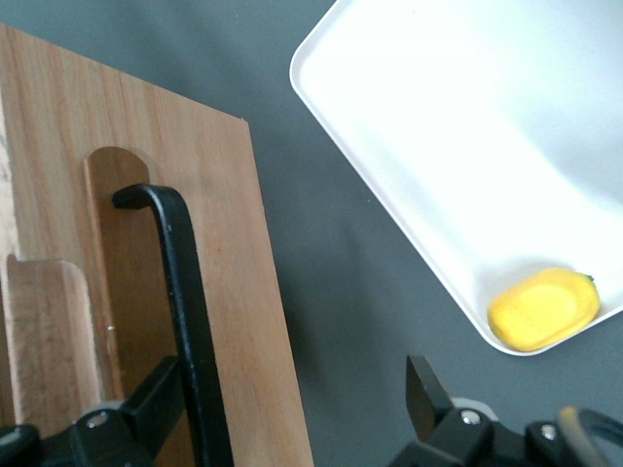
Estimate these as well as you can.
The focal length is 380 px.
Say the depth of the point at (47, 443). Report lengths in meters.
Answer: 0.096 meters
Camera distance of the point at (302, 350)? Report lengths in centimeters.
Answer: 43.0 centimeters
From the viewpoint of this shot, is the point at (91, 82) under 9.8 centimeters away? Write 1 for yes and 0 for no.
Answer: 0
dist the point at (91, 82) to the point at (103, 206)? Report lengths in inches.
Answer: 2.7 inches
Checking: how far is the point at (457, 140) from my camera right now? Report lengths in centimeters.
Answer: 33.7 centimeters
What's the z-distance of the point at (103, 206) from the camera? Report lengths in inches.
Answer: 6.5 inches
